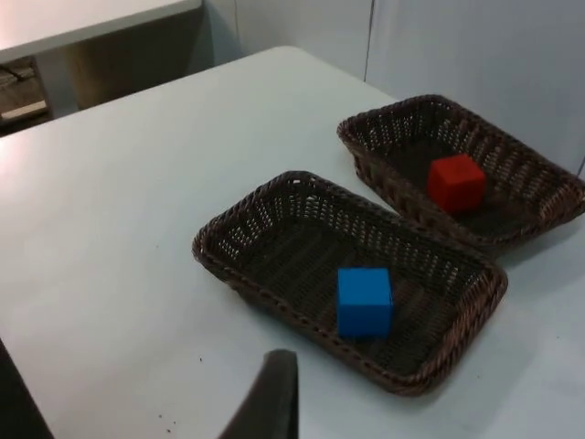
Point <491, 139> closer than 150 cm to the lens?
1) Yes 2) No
1) Yes
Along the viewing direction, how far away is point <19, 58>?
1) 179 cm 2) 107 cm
2) 107 cm
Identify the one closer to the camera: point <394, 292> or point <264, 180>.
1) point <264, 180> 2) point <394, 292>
2) point <394, 292>
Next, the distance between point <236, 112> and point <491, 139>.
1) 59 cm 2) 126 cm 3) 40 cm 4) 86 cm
3) 40 cm
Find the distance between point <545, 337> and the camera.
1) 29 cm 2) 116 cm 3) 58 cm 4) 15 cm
3) 58 cm
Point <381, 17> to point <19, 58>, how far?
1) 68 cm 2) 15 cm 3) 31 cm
1) 68 cm
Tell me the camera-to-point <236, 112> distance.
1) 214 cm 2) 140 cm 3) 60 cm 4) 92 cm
4) 92 cm
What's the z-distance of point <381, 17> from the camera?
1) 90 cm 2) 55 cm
1) 90 cm
